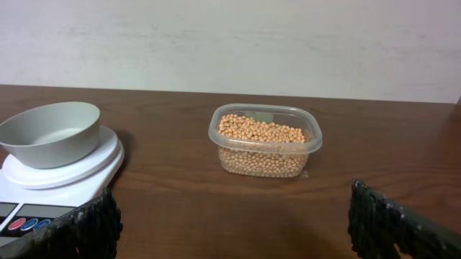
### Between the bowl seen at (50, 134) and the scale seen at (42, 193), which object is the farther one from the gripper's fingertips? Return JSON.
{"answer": "bowl"}

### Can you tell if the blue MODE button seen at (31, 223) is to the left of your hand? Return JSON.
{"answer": true}

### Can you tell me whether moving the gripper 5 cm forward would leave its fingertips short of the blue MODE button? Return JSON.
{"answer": true}

